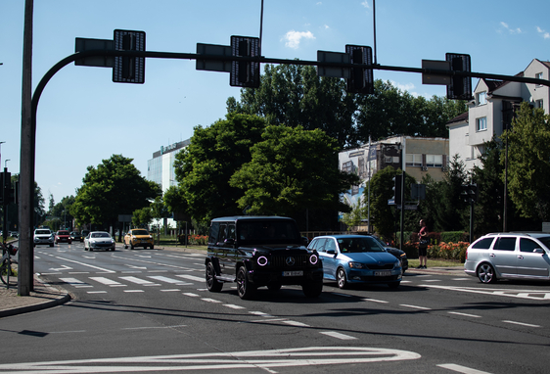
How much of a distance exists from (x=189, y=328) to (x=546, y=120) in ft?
131

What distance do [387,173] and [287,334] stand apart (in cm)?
5641

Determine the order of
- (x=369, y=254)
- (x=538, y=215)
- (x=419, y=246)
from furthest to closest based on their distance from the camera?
1. (x=538, y=215)
2. (x=419, y=246)
3. (x=369, y=254)

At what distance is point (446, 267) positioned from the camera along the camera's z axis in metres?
26.1

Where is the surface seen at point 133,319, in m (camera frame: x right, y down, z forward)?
(-2.59, 2.43, 11.52)

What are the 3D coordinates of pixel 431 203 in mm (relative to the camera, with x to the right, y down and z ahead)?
(13702, 1418, 55063)

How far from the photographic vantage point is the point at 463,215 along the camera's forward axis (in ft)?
161

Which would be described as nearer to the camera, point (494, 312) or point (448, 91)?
point (494, 312)

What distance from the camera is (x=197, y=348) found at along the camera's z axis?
8.41 meters

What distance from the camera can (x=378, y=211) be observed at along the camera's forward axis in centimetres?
6400

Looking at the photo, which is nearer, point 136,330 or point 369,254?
point 136,330

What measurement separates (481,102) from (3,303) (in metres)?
54.4

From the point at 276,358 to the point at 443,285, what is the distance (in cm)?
1234

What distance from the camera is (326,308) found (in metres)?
12.7

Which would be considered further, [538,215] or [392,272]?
[538,215]

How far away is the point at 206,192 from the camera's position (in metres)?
57.7

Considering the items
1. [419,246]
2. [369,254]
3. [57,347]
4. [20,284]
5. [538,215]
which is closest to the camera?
[57,347]

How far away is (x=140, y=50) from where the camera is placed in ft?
49.6

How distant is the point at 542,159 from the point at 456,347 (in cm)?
3686

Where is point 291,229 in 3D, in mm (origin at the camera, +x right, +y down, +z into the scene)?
(400, 1054, 15559)

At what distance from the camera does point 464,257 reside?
28742mm

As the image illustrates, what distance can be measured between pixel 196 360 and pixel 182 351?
0.69 meters

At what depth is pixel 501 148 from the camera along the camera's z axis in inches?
1991
